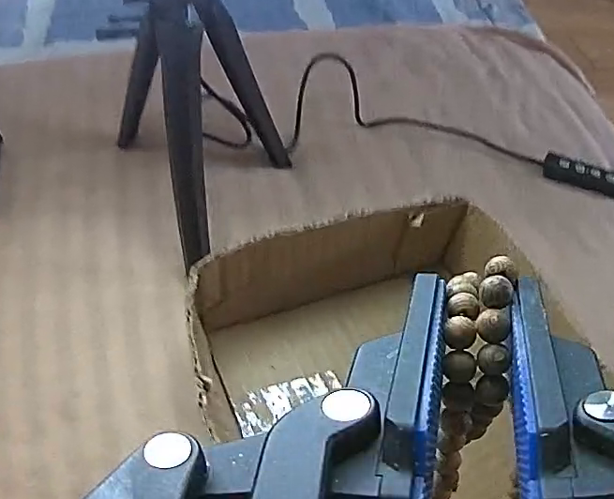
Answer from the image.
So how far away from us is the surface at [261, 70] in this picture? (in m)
Its depth is about 0.457 m.
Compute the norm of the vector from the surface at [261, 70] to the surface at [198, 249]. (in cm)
My estimate is 19.2 cm.
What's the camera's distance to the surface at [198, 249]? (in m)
Approximately 0.332 m.
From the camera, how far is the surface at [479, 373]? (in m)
0.111 m or so.
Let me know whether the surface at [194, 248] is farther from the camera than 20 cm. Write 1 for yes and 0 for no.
1
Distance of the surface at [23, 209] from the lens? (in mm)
Around 358 mm.
